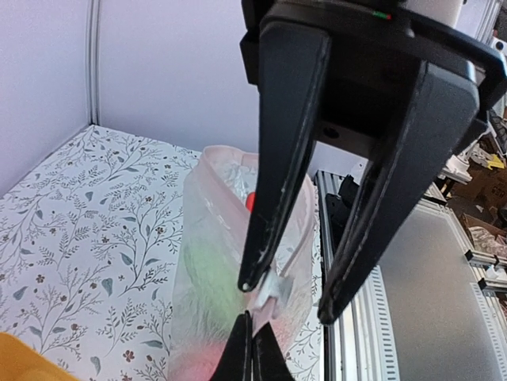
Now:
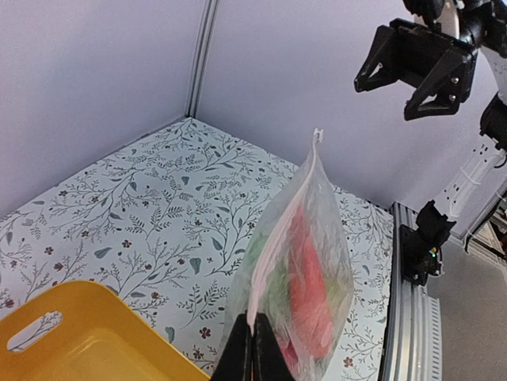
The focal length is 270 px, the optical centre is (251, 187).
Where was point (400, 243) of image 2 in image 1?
[327, 214]
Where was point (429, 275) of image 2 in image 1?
hidden
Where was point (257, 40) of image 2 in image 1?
[145, 30]
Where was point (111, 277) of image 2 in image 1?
[32, 317]
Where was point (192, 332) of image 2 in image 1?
[117, 357]
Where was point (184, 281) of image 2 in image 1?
[99, 306]
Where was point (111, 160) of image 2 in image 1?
[16, 191]
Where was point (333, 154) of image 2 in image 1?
[242, 134]
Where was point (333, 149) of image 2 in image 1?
[241, 129]
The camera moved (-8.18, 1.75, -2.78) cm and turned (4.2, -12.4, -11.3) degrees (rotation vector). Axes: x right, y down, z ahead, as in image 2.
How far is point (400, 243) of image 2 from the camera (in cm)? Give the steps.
In image 1: (327, 214)
Lens distortion: too large to triangulate
Estimated depth ≈ 60.0 cm
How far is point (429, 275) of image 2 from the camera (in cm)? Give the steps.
In image 1: hidden, so can't triangulate
Estimated depth ≈ 53.4 cm
